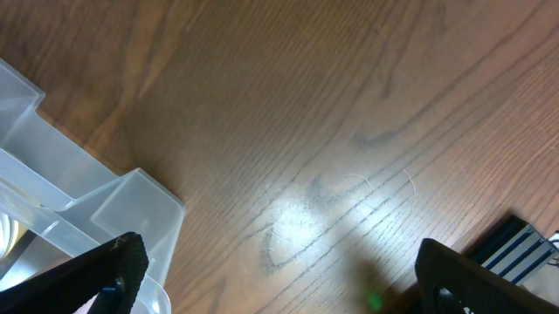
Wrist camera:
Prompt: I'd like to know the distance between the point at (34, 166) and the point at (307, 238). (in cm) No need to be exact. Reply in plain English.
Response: The straight-line distance between the point at (34, 166) and the point at (307, 238) is 28 cm.

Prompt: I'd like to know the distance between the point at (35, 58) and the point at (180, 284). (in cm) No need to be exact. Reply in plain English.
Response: The straight-line distance between the point at (35, 58) and the point at (180, 284) is 26 cm.

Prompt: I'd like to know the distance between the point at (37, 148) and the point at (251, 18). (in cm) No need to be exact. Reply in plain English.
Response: The straight-line distance between the point at (37, 148) and the point at (251, 18) is 23 cm.

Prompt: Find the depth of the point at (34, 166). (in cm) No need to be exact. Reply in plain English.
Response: The point at (34, 166) sits 27 cm from the camera.

